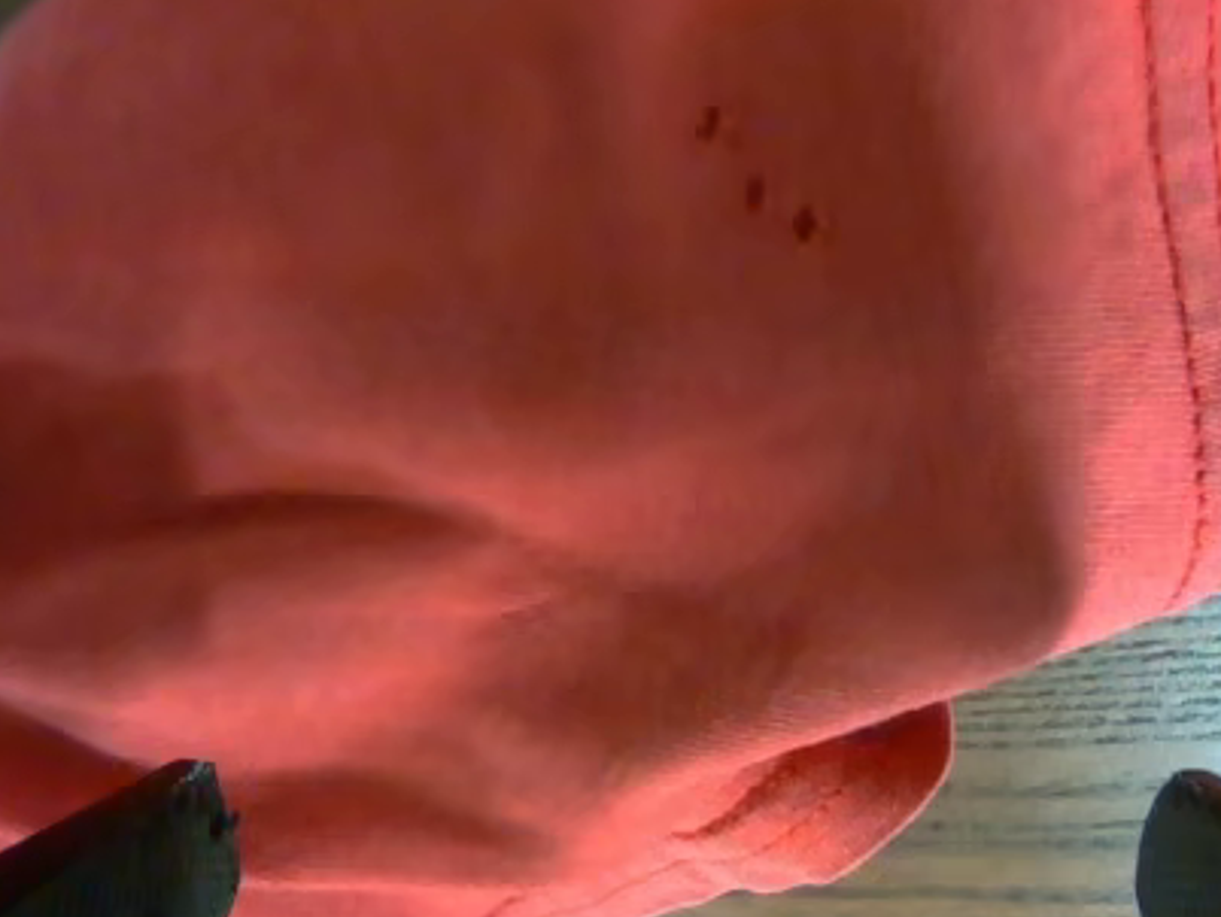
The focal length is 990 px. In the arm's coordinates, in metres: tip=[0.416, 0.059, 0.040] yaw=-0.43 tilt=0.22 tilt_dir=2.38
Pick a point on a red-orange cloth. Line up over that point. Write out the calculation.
Red-orange cloth: at (557, 341)
Spot straight below the gripper: (745, 632)
Error right in the image ≈ -0.025 m
Error up in the image ≈ 0.037 m
Image right, in the arm's axes = (cos(yaw), sin(yaw)) = (cos(-0.43), sin(-0.43)) = (0.909, -0.417)
Image up, in the arm's axes = (-sin(yaw), cos(yaw)) = (0.417, 0.909)
Move = error right * image right + error up * image up = -0.025 * (0.909, -0.417) + 0.037 * (0.417, 0.909) = (-0.007, 0.044) m
Goal = tip + move = (0.416, 0.059) + (-0.007, 0.044) = (0.409, 0.103) m
Length of the move = sqrt((-0.007)^2 + 0.044^2) = 0.045 m
Lined up already (within 0.02 m)? 0.045 >= 0.02, so no
